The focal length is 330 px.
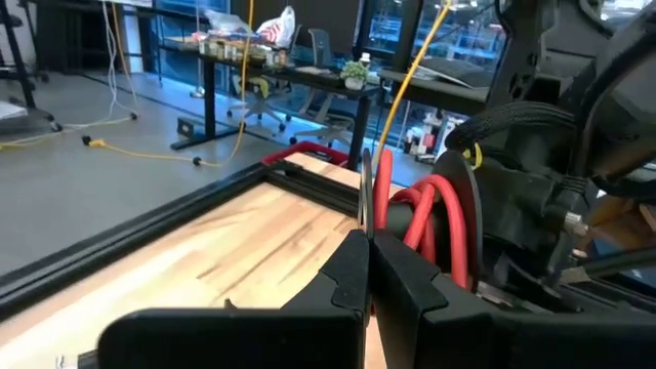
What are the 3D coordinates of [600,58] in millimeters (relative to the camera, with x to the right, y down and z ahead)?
(131, -63, 160)

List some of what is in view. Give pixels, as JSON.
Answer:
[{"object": "thin red flexible cord", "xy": [382, 190]}]

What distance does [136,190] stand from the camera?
213.1 cm

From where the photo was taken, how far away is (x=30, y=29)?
362.2 centimetres

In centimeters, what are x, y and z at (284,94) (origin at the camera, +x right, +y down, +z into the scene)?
(-48.3, -96.3, 343.8)

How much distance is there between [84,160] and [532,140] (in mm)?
2900

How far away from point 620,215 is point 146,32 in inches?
212.97

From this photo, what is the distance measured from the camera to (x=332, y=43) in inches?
129.47

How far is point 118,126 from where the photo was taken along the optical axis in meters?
3.009

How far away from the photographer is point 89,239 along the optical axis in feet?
5.425

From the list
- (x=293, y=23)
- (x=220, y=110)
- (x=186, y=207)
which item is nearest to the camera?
(x=186, y=207)

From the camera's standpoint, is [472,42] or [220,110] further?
[220,110]

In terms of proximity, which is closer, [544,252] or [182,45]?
[544,252]

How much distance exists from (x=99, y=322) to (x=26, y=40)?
4.875m

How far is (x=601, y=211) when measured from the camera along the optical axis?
3.667ft

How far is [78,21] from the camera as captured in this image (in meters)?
3.984

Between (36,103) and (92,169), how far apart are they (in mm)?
1702

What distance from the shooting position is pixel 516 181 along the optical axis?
157 mm
